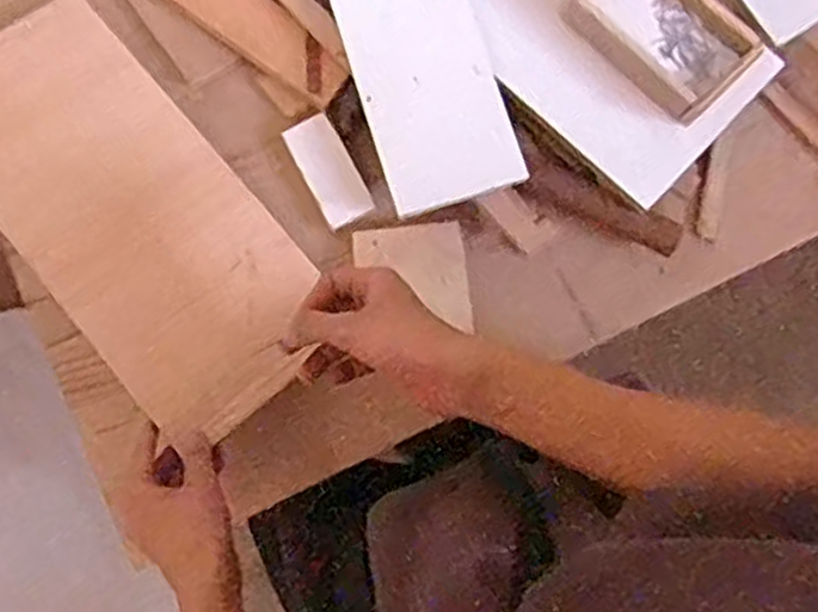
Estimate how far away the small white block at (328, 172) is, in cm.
73.3
